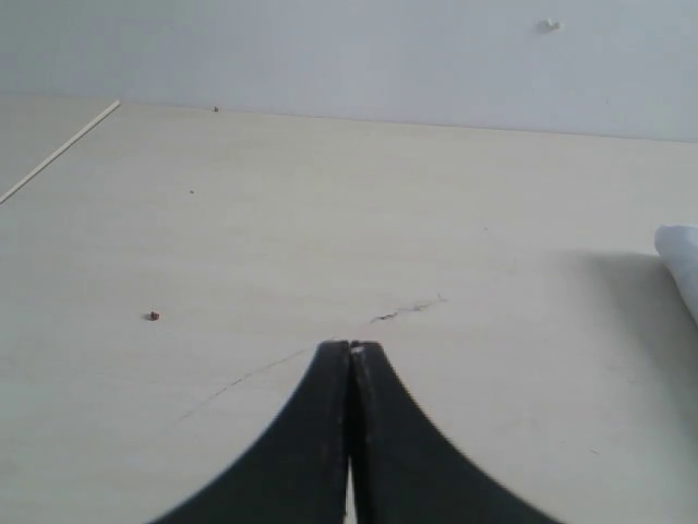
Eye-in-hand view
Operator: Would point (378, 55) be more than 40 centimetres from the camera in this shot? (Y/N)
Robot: Y
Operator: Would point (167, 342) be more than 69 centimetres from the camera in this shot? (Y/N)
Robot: N
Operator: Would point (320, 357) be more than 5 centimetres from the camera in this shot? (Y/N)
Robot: Y
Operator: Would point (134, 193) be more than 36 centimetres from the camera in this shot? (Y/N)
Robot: Y
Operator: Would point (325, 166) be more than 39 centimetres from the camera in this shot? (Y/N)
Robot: Y
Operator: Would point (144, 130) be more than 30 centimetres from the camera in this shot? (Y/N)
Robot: Y
